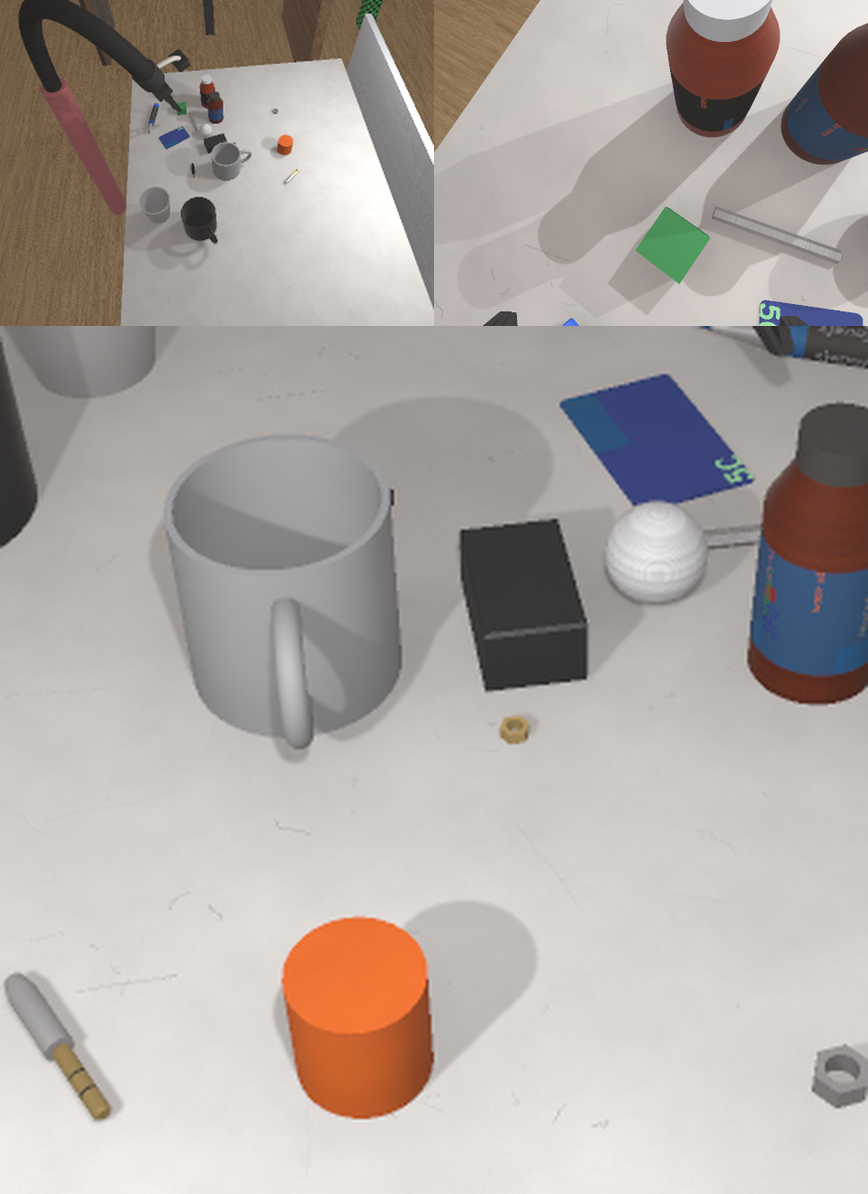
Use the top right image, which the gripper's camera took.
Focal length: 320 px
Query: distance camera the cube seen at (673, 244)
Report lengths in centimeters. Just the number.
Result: 17.4
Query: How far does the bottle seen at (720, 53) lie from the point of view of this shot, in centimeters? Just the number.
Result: 11.8
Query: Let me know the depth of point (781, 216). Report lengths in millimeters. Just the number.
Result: 197
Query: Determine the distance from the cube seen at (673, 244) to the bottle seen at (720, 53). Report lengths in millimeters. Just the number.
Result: 101
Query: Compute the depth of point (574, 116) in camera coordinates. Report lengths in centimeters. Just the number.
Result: 22.6
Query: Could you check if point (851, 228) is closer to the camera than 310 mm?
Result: yes
